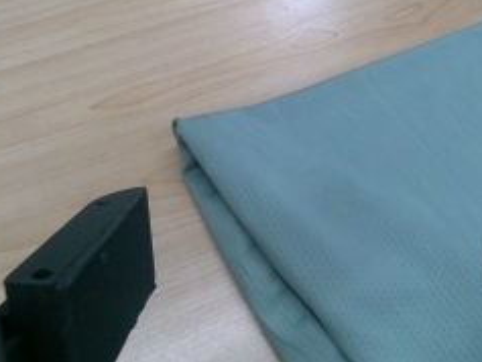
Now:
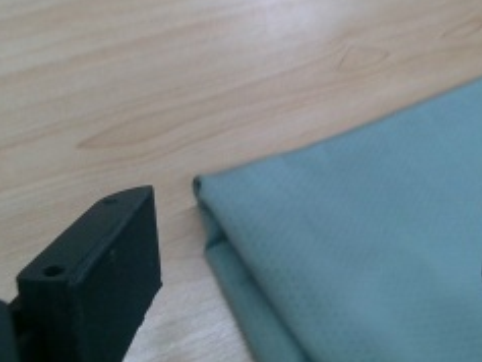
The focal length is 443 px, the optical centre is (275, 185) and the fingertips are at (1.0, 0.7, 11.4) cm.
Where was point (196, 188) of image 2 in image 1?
[174, 128]
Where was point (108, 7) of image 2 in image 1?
[114, 8]
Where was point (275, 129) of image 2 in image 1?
[242, 91]
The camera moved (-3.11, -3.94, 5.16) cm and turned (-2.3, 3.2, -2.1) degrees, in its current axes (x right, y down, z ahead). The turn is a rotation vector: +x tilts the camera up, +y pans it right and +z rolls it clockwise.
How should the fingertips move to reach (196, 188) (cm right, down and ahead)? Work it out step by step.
In image 1: (174, 128)
Lens distortion: small
Corrected for the turn = (174, 128) rotated by (2.3, -3.2, 2.1) degrees = (149, 105)
Parallax in y = 105 - 188 = -83 px
Pixels from centre = 105 - 185 = -80 px
Depth = (focal length · move down - pixels from centre · move ahead) / parallax = (443 · (-3.94) - (-80) · 5.16) / (-83) = (-1745.42 - (-412.8)) / (-83) = -1332.62 / (-83) = 16.1 cm
Right of the camera = (x - centre x) · depth / focal length = (196 - 275) · 16.1 / 443 = -2.9 cm
Down from the camera = (y - centre y) · depth / focal length = (188 - 185) · 16.1 / 443 = 0.1 cm
Offset = (right, down, depth) - fingertips = (-2.9, 0.1, 16.1) - (1.0, 0.7, 11.4) = (-3.9, -0.6, 4.7) cm
Would closing now pinch that exact spot? no
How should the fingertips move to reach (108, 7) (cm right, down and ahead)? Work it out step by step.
In image 1: (114, 8)
Lens distortion: small
Corrected for the turn = (114, 8) rotated by (2.3, -3.2, 2.1) degrees = (90, -24)
Parallax in y = -24 - 7 = -31 px
Pixels from centre = -24 - 185 = -209 px
Depth = (focal length · move down - pixels from centre · move ahead) / parallax = (443 · (-3.94) - (-209) · 5.16) / (-31) = (-1745.42 - (-1078.44)) / (-31) = -666.98 / (-31) = 21.5 cm
Right of the camera = (x - centre x) · depth / focal length = (108 - 275) · 21.5 / 443 = -8.1 cm
Down from the camera = (y - centre y) · depth / focal length = (7 - 185) · 21.5 / 443 = -8.6 cm
Offset = (right, down, depth) - fingertips = (-8.1, -8.6, 21.5) - (1.0, 0.7, 11.4) = (-9.1, -9.3, 10.1) cm
Would closing now pinch that exact spot? no
